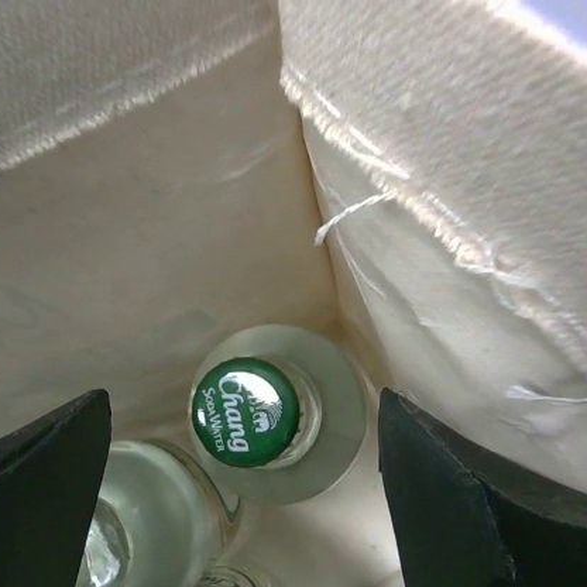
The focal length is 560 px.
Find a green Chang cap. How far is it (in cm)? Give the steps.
Location: (246, 409)
Endpoints: (206, 450), (283, 374)
Apparent size = √((283 − 206)² + (450 − 374)²) = 108 px
Real size ≈ 2.7 cm
Distance from the camera = focal length × real size ÷ apparent size = 560 × 2.7 ÷ 108 = 14.0 cm
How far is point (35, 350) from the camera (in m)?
0.144
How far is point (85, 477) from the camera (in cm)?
12.9
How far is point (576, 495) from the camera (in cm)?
7.9
